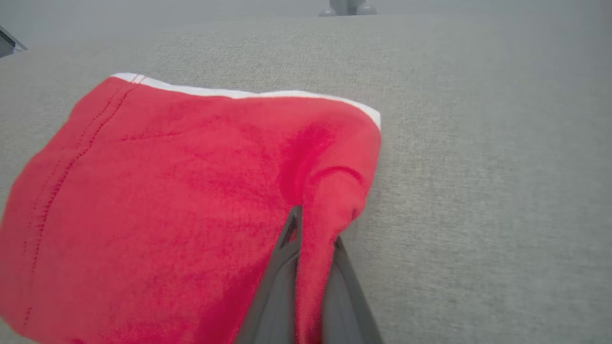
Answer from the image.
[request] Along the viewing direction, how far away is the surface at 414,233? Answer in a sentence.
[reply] I'd estimate 11.0 centimetres.
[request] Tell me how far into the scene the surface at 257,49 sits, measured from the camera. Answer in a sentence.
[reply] The depth is 21.4 centimetres.
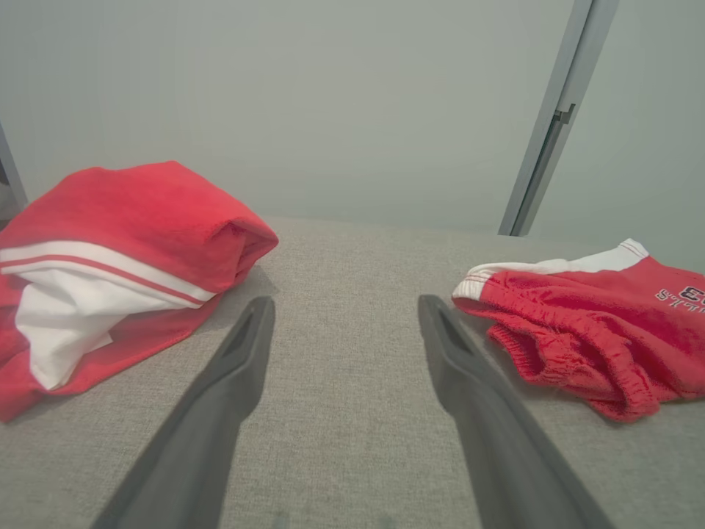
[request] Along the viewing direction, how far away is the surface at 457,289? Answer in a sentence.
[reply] I'd estimate 27.0 centimetres.
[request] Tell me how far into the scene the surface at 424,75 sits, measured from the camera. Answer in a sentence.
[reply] The depth is 61.2 centimetres.
